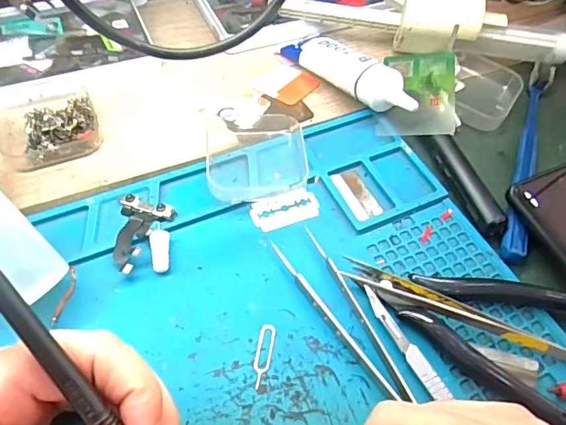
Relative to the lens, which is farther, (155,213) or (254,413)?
(155,213)

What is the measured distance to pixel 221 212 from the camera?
0.29 meters

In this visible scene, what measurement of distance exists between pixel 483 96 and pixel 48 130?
0.32 meters

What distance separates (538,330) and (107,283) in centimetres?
23.8

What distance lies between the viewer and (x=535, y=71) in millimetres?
376

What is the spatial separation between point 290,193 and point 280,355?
0.340ft

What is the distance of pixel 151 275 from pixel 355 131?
0.557ft

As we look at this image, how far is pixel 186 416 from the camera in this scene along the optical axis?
0.23m

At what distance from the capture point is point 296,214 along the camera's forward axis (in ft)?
0.97

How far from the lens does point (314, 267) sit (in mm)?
276

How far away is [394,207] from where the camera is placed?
29.9cm

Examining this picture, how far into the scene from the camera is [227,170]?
1.017 feet

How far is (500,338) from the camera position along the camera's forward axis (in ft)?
0.84

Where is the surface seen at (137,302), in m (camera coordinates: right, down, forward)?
(-0.079, 0.048, 0.257)

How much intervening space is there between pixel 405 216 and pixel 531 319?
9.0 centimetres

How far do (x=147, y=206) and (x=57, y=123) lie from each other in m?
0.09

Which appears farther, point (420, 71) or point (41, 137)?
point (420, 71)

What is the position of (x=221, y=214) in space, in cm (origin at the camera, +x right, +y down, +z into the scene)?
(-3.8, 0.1, 29.3)

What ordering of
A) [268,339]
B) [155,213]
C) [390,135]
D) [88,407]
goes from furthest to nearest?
[390,135] > [155,213] > [268,339] > [88,407]

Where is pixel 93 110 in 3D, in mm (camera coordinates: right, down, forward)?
(-132, -71, 333)

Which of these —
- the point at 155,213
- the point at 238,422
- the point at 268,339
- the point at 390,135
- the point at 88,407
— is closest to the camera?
the point at 88,407

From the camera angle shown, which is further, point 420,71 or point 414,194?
point 420,71

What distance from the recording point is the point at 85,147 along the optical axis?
320 millimetres
